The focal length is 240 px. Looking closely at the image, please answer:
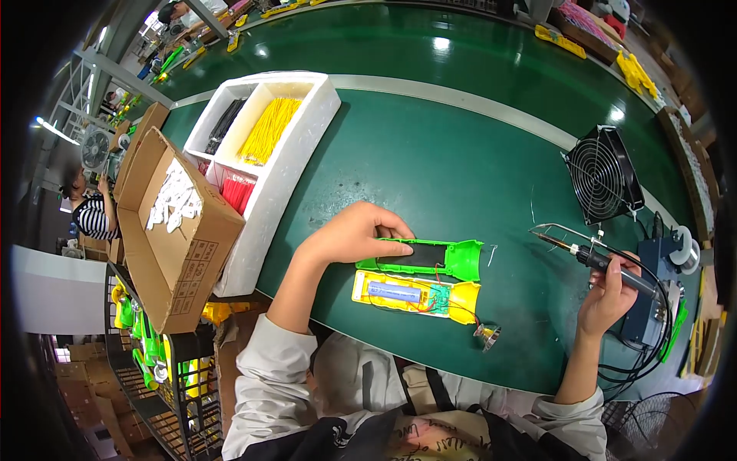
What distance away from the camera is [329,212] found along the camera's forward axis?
34.8cm

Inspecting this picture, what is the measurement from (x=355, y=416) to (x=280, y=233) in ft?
1.018

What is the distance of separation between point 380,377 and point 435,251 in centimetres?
27.4

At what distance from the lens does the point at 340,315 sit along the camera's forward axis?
32.5 centimetres

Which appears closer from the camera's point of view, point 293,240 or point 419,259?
point 419,259

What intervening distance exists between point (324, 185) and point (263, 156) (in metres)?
0.119

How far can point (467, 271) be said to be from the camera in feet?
0.945

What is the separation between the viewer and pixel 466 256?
11.52 inches

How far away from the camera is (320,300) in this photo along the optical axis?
331 millimetres

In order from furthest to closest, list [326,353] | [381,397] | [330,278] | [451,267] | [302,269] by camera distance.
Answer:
[326,353]
[381,397]
[330,278]
[451,267]
[302,269]

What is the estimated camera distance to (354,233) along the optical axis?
0.873 ft

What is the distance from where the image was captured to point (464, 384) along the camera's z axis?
0.340m

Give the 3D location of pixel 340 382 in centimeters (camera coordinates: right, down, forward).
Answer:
(-6.9, 28.3, 43.5)

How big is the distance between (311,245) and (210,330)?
12.64 inches

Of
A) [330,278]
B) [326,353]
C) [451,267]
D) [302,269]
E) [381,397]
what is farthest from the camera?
[326,353]

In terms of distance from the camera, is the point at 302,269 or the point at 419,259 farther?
the point at 419,259

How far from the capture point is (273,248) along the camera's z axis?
1.184ft

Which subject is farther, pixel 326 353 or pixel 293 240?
pixel 326 353

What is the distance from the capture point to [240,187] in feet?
0.975

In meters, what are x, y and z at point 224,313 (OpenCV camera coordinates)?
(-0.323, 0.140, 0.422)

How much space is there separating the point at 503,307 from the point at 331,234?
0.805 ft

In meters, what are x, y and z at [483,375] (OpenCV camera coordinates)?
(0.155, 0.179, 0.268)

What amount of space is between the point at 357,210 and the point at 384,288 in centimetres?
10.1
